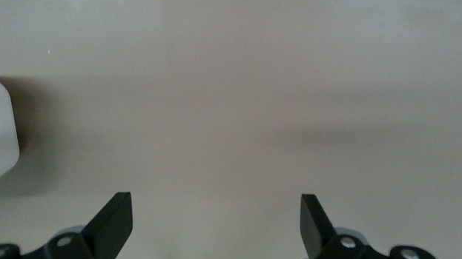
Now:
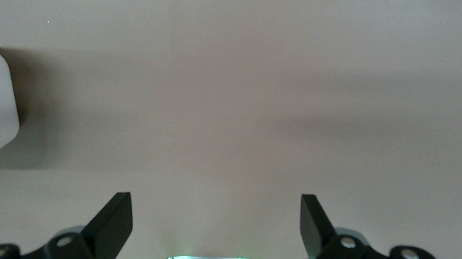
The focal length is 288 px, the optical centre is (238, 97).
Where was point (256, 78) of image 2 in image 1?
[249, 97]
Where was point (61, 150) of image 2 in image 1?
[60, 175]
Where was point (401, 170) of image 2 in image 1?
[393, 179]
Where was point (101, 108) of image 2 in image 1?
[100, 131]
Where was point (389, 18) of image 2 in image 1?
[370, 36]
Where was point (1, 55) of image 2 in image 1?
[1, 84]
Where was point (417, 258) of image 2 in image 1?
on the gripper
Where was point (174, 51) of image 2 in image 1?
[170, 74]
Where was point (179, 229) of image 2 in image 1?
[180, 249]
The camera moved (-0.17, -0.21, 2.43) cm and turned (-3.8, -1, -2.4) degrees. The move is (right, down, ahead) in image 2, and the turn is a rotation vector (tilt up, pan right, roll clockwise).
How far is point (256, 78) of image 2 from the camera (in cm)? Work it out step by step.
Same point in image 1: (249, 97)
Lens distortion: small
With the camera's turn undone = (249, 97) rotated by (3.8, 1, 2.4) degrees = (254, 78)
Disparity in x = 254 - 256 = -2 px, too small to triangulate
Depth ≈ 54.7 cm
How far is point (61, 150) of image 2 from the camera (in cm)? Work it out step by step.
Same point in image 1: (60, 175)
Lens distortion: small
With the camera's turn undone = (60, 175) rotated by (3.8, 1, 2.4) degrees = (67, 147)
Disparity in x = 67 - 61 = 6 px, too small to triangulate
Depth ≈ 59.0 cm
